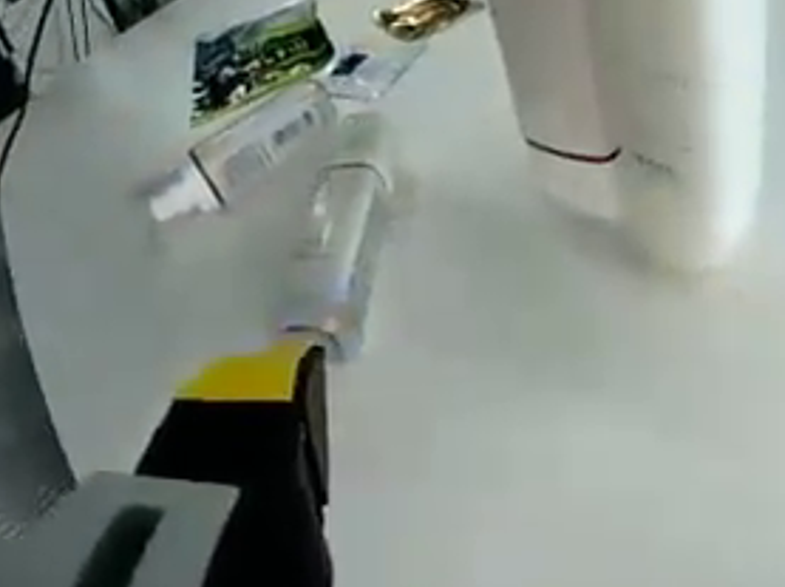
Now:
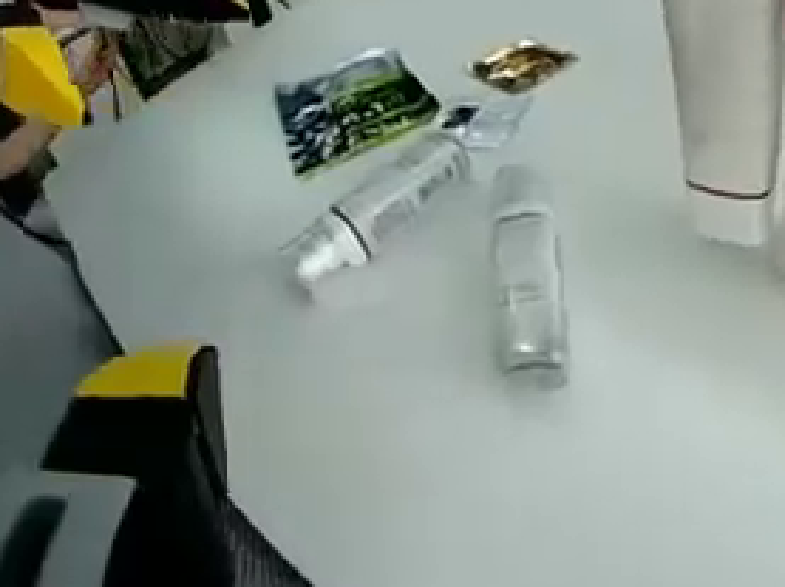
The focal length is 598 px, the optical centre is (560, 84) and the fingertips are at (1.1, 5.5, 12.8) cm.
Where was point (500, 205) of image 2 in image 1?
[334, 154]
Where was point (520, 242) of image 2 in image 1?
[334, 195]
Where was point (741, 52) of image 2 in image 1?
out of view
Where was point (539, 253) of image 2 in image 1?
[348, 209]
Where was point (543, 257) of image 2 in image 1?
[351, 214]
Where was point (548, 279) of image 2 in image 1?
[348, 238]
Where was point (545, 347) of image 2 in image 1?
[320, 312]
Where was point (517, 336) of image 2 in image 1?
[295, 295]
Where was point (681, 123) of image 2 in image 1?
[509, 68]
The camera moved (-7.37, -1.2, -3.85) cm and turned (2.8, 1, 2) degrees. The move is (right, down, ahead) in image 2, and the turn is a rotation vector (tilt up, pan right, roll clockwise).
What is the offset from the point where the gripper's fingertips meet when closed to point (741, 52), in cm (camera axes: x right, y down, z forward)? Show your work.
Same point in image 1: out of view, so can't triangulate
Estimated depth ≈ 21.5 cm
Right of the camera ≈ 6.7 cm
Down from the camera ≈ -1.2 cm
Offset = (right, down, depth) - fingertips = (6.7, -1.2, 21.5) - (1.1, 5.5, 12.8) = (5.6, -6.7, 8.7) cm
Would the fingertips close on that exact spot? no
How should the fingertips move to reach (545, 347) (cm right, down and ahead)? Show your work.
Same point in image 1: (320, 312)
Lens distortion: too large to triangulate
Estimated depth ≈ 20.8 cm
Right of the camera ≈ -0.6 cm
Down from the camera ≈ 9.8 cm
Offset = (right, down, depth) - fingertips = (-0.6, 9.8, 20.8) - (1.1, 5.5, 12.8) = (-1.7, 4.3, 8.0) cm
Would the fingertips close on that exact spot? no
